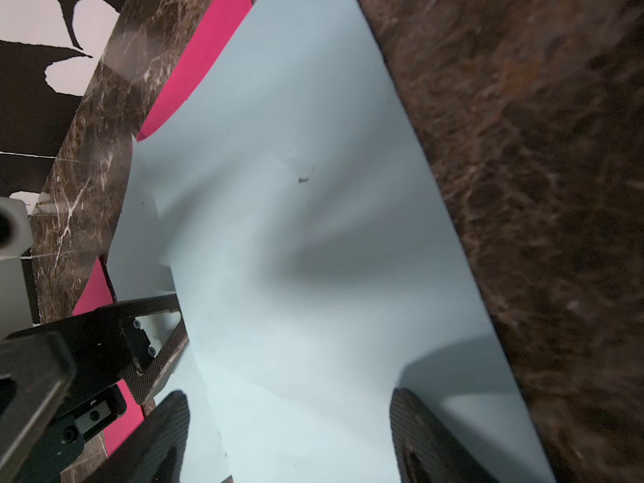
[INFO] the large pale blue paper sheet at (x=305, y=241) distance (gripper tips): 5.6 centimeters
